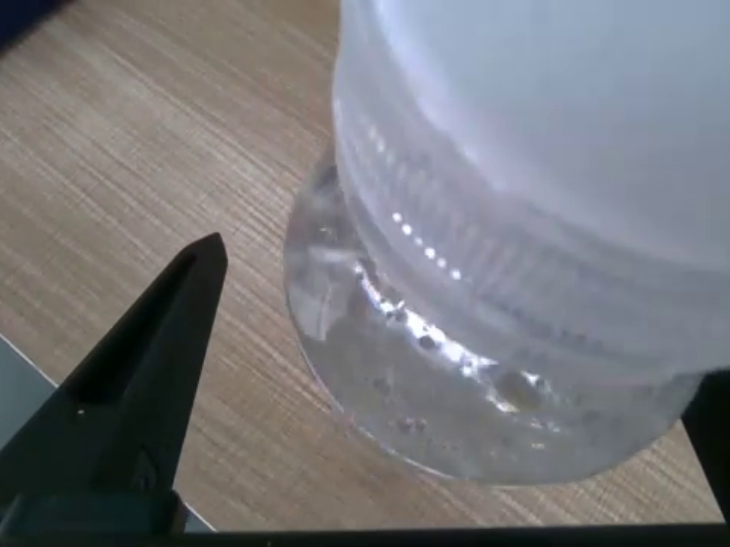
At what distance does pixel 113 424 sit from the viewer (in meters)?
0.071

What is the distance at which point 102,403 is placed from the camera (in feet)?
0.248

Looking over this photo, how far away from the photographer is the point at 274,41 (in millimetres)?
277

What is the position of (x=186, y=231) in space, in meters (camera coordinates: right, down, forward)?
(-0.084, -0.020, 0.236)

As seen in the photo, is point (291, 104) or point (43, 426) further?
point (291, 104)

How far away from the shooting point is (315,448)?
203 millimetres

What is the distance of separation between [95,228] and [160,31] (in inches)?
4.84

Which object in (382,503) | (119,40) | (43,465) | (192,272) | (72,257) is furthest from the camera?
(119,40)

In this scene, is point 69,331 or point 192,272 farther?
point 69,331

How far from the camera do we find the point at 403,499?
19.7 cm

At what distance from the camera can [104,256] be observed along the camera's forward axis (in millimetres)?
231

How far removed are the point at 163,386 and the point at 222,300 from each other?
0.467 feet

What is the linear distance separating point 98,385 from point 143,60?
248mm

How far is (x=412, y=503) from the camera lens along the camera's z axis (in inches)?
7.75

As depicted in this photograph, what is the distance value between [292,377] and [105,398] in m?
0.139

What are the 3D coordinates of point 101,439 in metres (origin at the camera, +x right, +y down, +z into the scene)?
(-0.036, 0.023, 0.069)

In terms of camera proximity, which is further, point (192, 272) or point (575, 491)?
point (575, 491)

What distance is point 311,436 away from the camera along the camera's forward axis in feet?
0.673

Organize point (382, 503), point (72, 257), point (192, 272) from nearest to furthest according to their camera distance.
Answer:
point (192, 272) → point (382, 503) → point (72, 257)

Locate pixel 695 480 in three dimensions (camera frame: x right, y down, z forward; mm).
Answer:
(138, 87, 200)

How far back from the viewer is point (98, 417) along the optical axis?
7.2 cm

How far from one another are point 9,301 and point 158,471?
189 millimetres

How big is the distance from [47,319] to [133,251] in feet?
0.151
